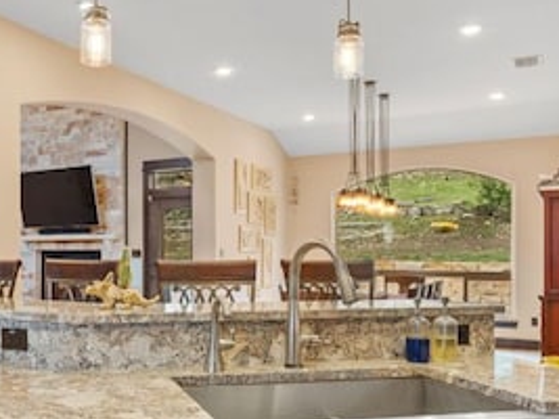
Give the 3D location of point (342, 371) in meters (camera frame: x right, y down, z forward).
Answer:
(0.18, 0.48, 2.09)

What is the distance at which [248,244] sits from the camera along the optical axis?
30.3 ft

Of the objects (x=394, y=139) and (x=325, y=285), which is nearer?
(x=325, y=285)

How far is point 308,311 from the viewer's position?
2.28 m

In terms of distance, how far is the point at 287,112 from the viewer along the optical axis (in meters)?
8.90

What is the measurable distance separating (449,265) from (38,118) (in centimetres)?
624

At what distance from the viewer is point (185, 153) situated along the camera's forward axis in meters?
8.62

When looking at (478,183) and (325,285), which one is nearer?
(325,285)

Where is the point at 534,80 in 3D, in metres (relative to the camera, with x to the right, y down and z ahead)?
(2.48, -1.25, 7.62)

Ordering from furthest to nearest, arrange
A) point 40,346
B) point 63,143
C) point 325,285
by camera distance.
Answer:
point 63,143
point 325,285
point 40,346

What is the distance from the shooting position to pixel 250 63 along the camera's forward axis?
6.80 metres

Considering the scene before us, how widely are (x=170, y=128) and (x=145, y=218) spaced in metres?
2.33

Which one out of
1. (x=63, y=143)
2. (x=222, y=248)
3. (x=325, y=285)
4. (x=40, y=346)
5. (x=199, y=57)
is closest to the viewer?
(x=40, y=346)

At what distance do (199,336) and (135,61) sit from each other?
4.97m

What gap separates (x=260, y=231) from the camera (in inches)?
382

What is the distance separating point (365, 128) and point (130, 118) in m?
3.52

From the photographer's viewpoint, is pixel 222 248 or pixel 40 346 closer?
pixel 40 346

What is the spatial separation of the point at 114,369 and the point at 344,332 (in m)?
0.77

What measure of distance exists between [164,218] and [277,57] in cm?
364

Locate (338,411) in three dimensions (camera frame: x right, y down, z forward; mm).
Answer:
(169, 607, 2103)

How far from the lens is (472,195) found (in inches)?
388

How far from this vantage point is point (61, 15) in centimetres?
532

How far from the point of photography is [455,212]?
9.92 m
